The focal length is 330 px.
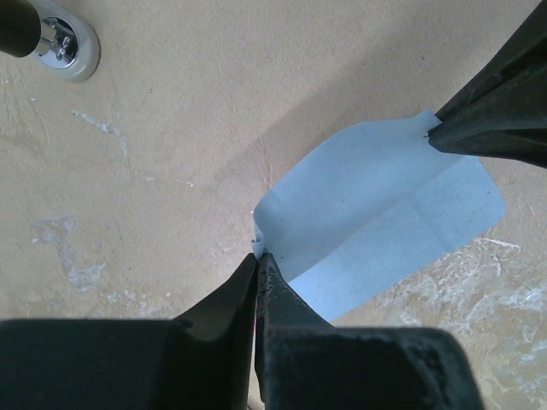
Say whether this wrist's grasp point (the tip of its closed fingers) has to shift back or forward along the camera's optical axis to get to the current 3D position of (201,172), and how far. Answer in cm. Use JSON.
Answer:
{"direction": "forward", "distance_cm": 5.6}

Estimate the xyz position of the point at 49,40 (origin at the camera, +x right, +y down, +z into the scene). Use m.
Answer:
(-0.123, -0.090, 0.177)

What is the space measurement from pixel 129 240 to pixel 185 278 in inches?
1.79

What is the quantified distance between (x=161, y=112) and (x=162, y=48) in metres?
0.04

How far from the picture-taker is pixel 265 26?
18.3 cm

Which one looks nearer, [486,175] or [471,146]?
[471,146]

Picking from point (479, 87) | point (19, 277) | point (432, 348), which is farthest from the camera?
point (19, 277)

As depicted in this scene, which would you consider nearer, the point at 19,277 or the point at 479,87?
the point at 479,87

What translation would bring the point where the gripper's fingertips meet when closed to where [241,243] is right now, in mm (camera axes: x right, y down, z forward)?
(-15, -2, 62)

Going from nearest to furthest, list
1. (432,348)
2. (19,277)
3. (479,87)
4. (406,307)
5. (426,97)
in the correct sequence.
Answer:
(432,348), (479,87), (426,97), (406,307), (19,277)

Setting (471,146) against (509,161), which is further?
(509,161)

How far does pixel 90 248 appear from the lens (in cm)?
22.5

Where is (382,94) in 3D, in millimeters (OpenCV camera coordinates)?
(57, -62, 182)

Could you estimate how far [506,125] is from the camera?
85mm

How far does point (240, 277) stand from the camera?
11.4cm

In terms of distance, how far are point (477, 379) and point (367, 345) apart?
0.23 meters

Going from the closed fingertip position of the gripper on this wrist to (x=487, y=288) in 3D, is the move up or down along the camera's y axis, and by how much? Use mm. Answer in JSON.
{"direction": "down", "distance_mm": 23}

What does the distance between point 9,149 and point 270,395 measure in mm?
266

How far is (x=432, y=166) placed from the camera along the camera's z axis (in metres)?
0.16

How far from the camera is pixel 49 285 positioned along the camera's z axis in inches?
9.28

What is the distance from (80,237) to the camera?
0.23 metres

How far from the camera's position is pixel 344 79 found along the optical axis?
183mm

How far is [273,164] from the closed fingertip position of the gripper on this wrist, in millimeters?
71

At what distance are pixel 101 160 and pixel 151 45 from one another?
78 mm

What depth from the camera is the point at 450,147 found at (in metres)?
0.12

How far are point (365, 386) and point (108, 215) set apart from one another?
0.22 meters

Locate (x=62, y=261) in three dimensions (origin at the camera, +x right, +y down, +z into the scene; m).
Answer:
(-0.151, 0.038, 0.230)
